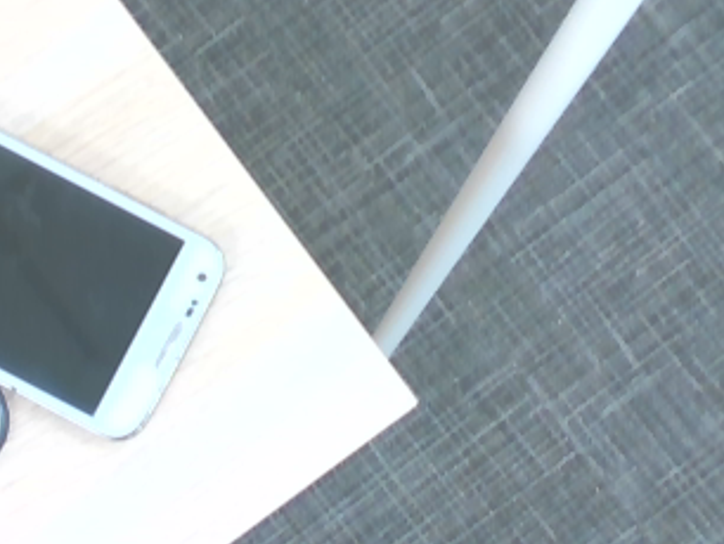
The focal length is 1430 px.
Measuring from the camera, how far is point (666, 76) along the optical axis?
1.102 m

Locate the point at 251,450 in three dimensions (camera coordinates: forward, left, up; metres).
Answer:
(0.426, 0.033, -0.053)

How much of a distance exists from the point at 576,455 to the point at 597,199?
19.0 cm

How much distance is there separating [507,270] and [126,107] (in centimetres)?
68.1

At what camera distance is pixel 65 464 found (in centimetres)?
42.3

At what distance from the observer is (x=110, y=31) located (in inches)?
16.92

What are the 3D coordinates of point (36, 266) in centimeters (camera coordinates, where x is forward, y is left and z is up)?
(41.5, 9.5, 0.2)

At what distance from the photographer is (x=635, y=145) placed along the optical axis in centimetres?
109.7

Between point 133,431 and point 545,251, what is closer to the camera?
point 133,431

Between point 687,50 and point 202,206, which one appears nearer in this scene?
point 202,206

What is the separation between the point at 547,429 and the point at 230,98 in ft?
1.120

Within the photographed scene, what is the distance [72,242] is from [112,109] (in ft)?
0.142

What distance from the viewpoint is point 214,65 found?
3.526ft

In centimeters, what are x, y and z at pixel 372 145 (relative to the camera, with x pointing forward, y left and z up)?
(108.6, -0.8, 9.5)

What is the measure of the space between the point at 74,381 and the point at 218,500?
0.056 metres

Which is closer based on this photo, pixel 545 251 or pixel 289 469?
pixel 289 469

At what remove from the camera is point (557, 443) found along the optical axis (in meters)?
1.082

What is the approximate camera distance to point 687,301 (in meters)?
1.096

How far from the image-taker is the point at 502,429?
1078mm

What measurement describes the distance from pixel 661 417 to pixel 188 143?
28.69 inches

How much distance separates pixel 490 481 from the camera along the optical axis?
3.529 feet
